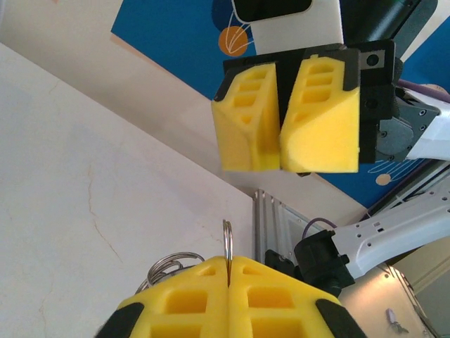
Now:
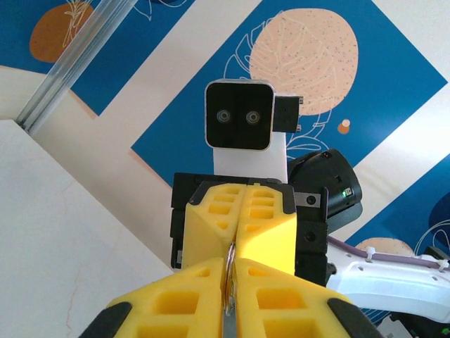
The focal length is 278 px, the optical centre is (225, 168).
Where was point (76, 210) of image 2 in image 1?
[71, 110]
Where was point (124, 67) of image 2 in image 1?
out of view
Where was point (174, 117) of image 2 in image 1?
out of view
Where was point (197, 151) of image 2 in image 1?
[187, 19]
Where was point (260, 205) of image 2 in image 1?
moved
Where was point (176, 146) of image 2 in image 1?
[162, 17]
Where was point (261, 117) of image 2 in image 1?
moved
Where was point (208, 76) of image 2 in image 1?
out of view
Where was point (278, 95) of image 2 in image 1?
moved
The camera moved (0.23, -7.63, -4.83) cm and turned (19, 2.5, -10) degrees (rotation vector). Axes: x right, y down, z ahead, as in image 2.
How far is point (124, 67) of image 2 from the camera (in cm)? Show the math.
Same point in image 1: out of view, so can't triangulate
Depth ≈ 66.2 cm
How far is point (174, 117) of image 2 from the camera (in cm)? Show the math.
Same point in image 1: out of view, so can't triangulate
Depth ≈ 67.1 cm
